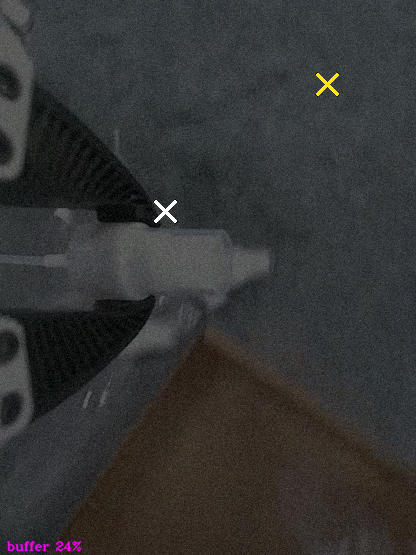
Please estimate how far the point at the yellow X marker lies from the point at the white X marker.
14.5 cm
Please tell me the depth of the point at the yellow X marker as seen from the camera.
27.7 cm
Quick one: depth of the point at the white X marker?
27.4 cm
